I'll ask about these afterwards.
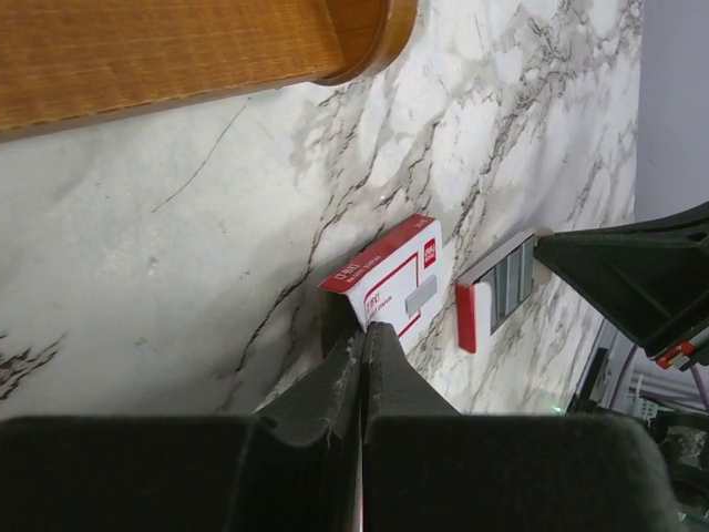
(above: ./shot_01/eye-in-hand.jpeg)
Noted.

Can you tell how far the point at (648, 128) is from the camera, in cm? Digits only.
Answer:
53.8
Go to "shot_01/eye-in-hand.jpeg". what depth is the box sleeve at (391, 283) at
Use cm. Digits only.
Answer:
15.8
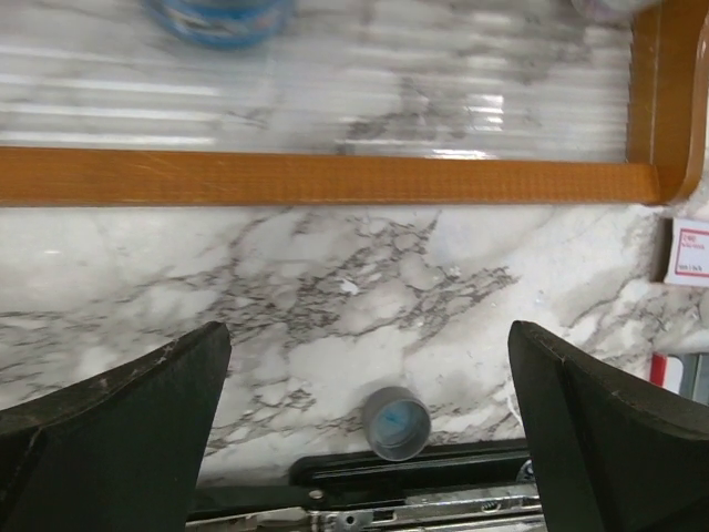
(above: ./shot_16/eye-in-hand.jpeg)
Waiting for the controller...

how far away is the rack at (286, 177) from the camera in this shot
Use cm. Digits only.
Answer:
19.4
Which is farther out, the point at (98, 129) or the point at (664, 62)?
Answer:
point at (664, 62)
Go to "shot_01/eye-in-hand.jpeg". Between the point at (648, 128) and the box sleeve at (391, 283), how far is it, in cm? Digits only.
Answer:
53.4
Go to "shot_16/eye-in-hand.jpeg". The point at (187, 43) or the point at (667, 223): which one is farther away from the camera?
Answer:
point at (667, 223)
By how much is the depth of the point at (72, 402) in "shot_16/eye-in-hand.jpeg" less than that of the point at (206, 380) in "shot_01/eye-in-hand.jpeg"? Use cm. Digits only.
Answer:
3.9
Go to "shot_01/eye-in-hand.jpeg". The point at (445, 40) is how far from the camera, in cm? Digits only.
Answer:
18.8
